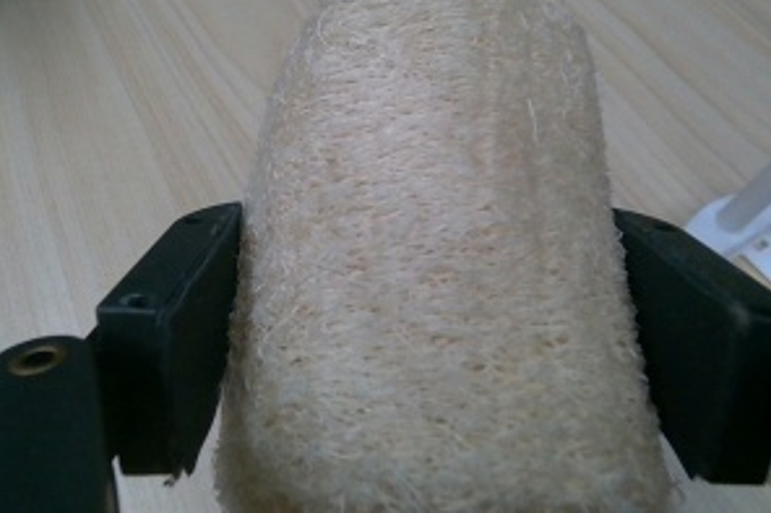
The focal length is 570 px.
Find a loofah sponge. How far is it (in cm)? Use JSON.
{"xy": [436, 389], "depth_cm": 5.5}
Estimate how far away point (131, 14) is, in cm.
24.1
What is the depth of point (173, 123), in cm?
20.8
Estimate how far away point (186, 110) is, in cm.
21.1
